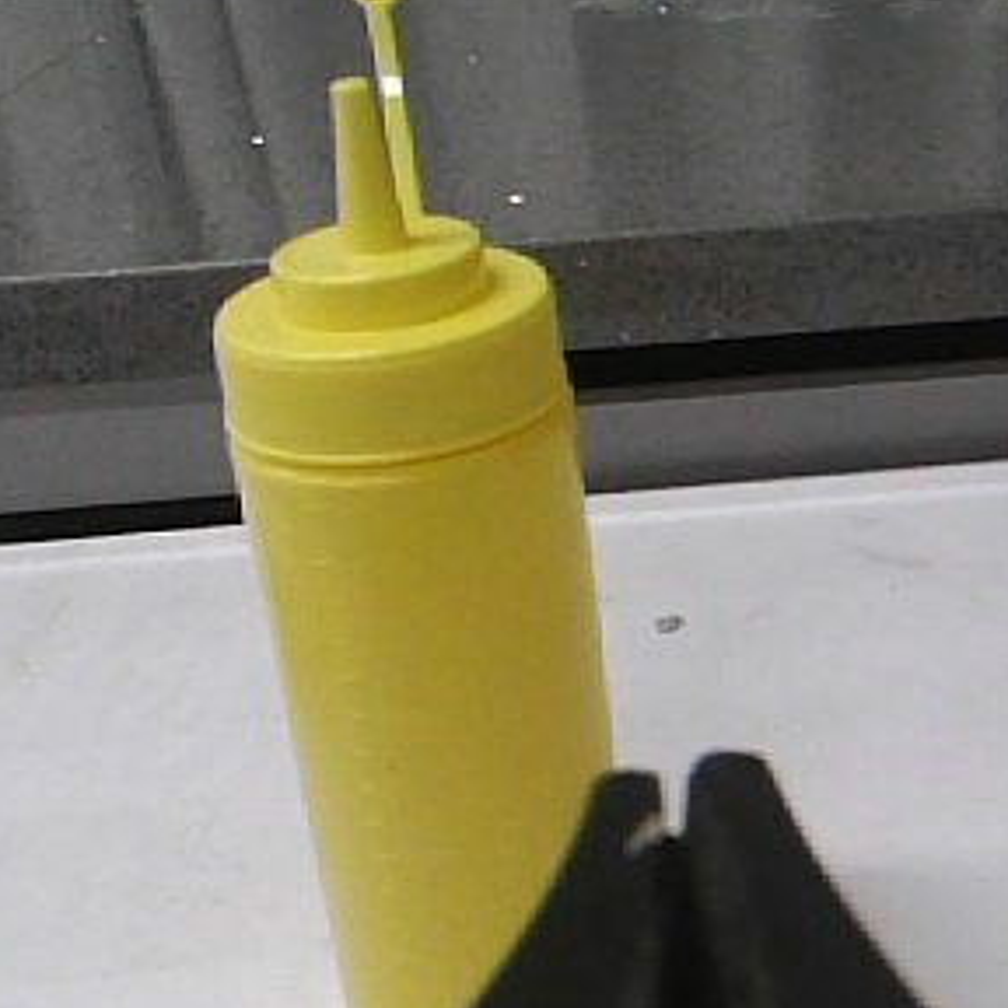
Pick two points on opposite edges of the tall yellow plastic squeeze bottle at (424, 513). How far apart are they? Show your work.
Real size ≈ 6.0 cm
Opposite edges: (257, 545), (584, 483)
Size in the image = √((584 - 257)² + (545 - 483)²) = 333 px
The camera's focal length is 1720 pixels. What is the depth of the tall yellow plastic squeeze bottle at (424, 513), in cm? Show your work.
Depth = focal length · real size / size in the image = 1720 · 6.0 / 333 = 31.0 cm
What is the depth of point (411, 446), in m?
0.291
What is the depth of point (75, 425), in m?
0.604
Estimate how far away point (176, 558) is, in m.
0.577
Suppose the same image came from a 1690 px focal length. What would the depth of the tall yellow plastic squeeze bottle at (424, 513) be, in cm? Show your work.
Depth = focal length · real size / size in the image = 1690 · 6.0 / 333 = 30.5 cm
